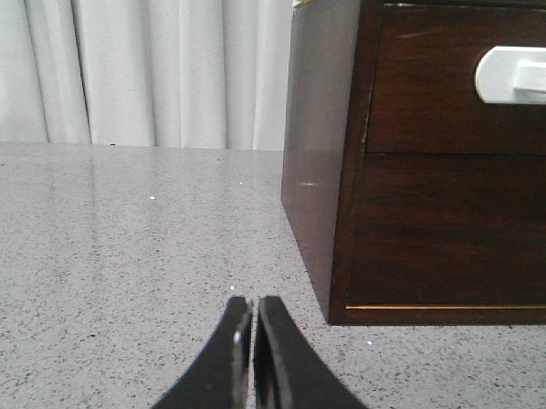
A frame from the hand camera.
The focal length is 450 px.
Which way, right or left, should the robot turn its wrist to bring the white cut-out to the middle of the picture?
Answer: right
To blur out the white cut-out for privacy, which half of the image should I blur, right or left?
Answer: right
